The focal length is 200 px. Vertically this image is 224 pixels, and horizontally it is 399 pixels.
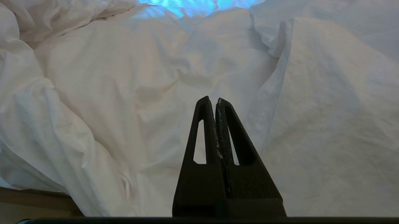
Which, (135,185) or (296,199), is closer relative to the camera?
(296,199)

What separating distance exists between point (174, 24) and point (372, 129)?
1.485ft

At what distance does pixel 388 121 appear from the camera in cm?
18.6

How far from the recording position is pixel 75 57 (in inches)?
14.31

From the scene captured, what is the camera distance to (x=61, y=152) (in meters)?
0.249

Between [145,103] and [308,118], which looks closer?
[308,118]

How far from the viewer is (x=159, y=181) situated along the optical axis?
10.67 inches

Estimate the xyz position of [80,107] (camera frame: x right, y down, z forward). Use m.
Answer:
(-0.178, -0.008, 0.298)

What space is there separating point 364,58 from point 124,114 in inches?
11.75

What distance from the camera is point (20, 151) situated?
0.245 metres

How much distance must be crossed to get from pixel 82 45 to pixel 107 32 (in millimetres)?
57

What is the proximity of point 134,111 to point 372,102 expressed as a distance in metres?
0.280

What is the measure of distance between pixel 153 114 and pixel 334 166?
229 millimetres

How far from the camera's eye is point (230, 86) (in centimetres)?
28.8

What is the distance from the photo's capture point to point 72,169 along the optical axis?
0.250m

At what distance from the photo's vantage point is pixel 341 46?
8.06 inches

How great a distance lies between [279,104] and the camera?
0.205m

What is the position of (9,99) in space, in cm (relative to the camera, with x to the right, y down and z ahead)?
(-24.4, -1.7, 25.7)

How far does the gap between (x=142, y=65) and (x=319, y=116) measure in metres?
0.268

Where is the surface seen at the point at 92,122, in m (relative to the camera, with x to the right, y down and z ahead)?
(-0.160, 0.015, 0.297)

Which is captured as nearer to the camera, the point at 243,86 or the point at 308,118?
the point at 308,118
